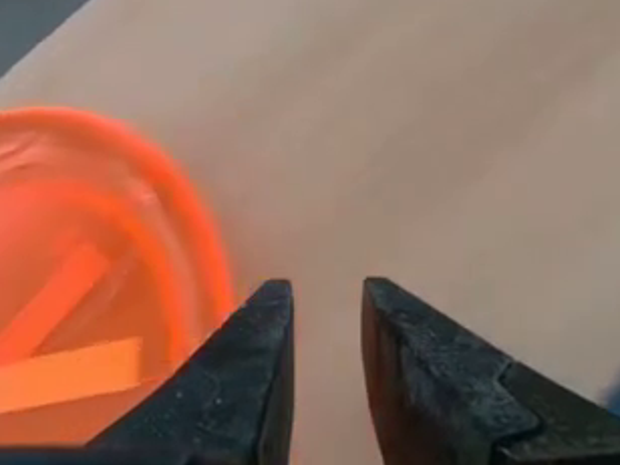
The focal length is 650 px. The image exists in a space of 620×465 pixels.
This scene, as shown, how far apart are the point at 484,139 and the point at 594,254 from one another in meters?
0.037

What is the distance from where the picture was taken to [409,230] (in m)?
0.156

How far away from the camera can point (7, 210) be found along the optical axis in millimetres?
180

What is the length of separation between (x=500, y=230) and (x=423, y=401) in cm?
8.1

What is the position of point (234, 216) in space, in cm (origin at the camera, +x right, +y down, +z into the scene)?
(-2.0, -0.4, 17.1)

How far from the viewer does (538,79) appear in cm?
16.2

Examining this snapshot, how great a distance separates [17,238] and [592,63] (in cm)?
15.6

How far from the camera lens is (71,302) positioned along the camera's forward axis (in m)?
0.165

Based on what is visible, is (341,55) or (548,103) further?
(341,55)

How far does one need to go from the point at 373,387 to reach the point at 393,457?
1.1 cm

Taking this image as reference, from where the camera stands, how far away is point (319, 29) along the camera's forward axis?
0.623 ft

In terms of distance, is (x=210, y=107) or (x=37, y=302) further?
(x=210, y=107)

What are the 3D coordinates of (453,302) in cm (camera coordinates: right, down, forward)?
(3.1, 1.5, 14.6)

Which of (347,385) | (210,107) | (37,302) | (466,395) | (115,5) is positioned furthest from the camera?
(115,5)

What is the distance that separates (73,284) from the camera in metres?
0.167

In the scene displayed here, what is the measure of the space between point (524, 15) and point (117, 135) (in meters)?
0.112

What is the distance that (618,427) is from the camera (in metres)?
0.061

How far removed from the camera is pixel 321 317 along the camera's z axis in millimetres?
153

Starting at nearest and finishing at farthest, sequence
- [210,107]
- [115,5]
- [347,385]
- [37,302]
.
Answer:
[347,385] → [37,302] → [210,107] → [115,5]

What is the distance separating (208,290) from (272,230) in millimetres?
24

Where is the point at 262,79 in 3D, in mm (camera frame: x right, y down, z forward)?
(-14, -45, 188)

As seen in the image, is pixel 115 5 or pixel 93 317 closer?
pixel 93 317

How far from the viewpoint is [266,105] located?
0.183 metres
